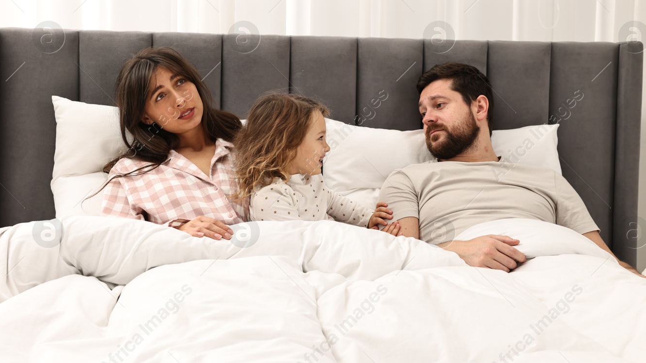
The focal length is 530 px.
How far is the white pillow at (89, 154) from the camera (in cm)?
150.2
